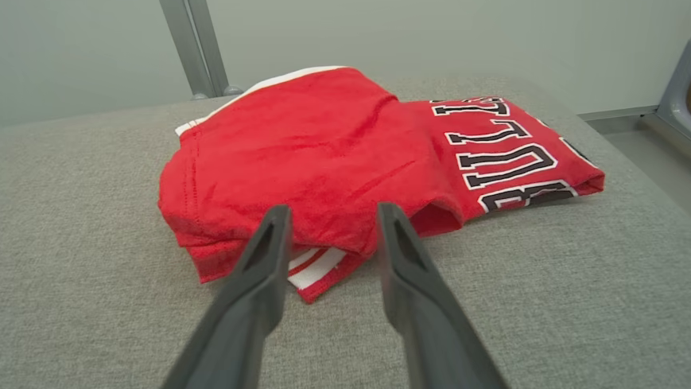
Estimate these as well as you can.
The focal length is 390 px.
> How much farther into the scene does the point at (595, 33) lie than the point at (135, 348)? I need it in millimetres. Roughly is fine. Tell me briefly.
Around 503 millimeters, I think.
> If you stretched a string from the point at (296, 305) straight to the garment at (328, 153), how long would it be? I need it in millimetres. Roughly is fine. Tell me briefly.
Best guess: 80 millimeters.
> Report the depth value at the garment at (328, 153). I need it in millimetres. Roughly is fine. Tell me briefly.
Estimated at 198 millimeters.
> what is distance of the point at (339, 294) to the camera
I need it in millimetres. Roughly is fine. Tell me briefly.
Roughly 209 millimeters.
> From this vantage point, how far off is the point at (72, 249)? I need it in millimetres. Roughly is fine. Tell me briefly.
Roughly 237 millimeters from the viewpoint.
